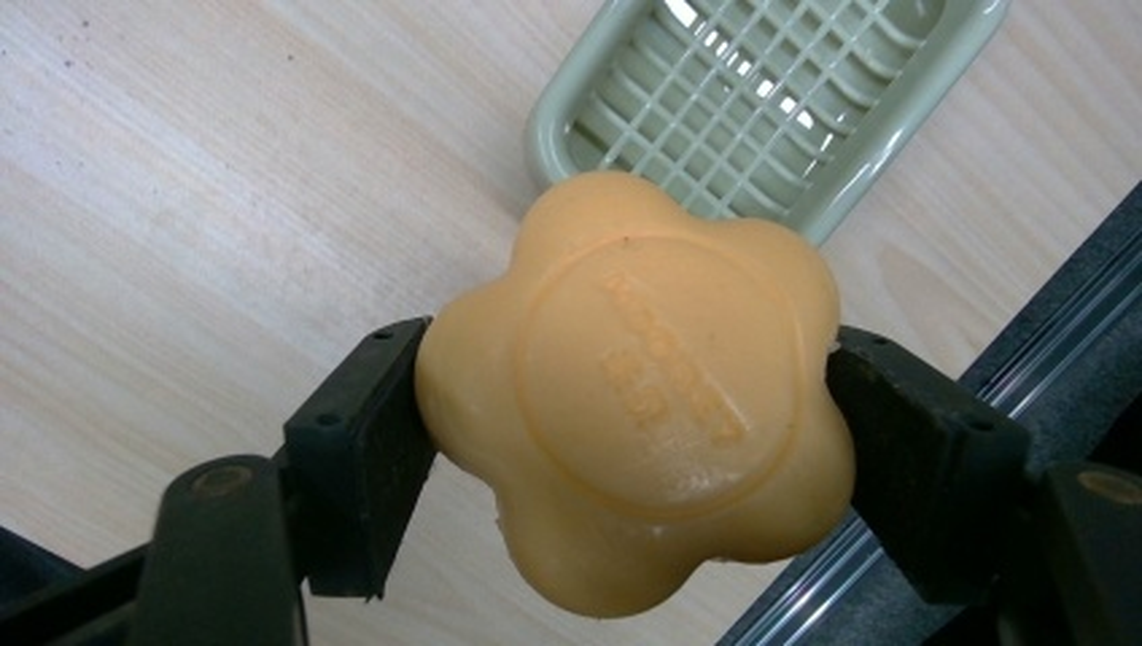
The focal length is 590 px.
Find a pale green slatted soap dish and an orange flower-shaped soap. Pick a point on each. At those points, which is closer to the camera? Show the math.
Pale green slatted soap dish: at (755, 100), depth ≈ 18.0 cm
Orange flower-shaped soap: at (623, 397), depth ≈ 7.1 cm
Compare the depths: 7.1 < 18.0
Answer: orange flower-shaped soap
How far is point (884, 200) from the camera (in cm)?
19.7
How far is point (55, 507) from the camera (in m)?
0.20
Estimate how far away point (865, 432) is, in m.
0.08
